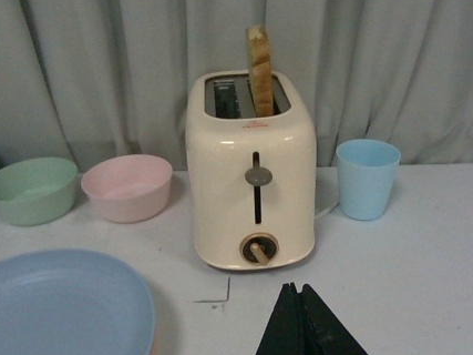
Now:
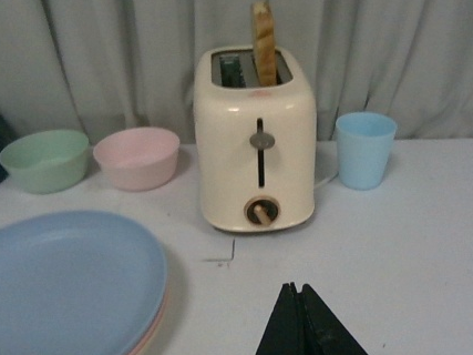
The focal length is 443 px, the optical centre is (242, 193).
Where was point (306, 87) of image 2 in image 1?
[305, 116]
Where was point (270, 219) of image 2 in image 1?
[268, 257]
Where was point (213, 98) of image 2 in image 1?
[206, 129]
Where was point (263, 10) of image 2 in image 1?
[258, 35]
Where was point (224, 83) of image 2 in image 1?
[218, 113]
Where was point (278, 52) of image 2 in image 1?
[275, 78]
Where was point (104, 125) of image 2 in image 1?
[94, 152]
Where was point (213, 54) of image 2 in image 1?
[206, 80]
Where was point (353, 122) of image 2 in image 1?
[355, 150]
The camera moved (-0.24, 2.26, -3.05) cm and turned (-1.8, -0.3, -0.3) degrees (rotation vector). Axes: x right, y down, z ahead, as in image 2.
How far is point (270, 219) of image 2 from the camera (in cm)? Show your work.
In image 1: (268, 257)
Lens distortion: small
Without the rotation = (268, 257) rotated by (1.8, 0.3, 0.3) degrees = (270, 243)
Shift in y = 243 - 219 = 24 px
Pixels from centre = 243 - 193 = 50 px
Depth = (focal length * move down - pixels from centre * move ahead) / shift = (443 * 2.26 - 50 * (-3.05)) / 24 = (1001.18 - (-152.5)) / 24 = 1153.68 / 24 = 48.1 cm
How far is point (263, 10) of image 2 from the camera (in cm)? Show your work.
In image 1: (258, 35)
Lens distortion: small
Without the rotation = (258, 35) rotated by (1.8, 0.3, 0.3) degrees = (261, 19)
Shift in y = 19 - 10 = 9 px, too small to triangulate
Depth ~ 47.4 cm
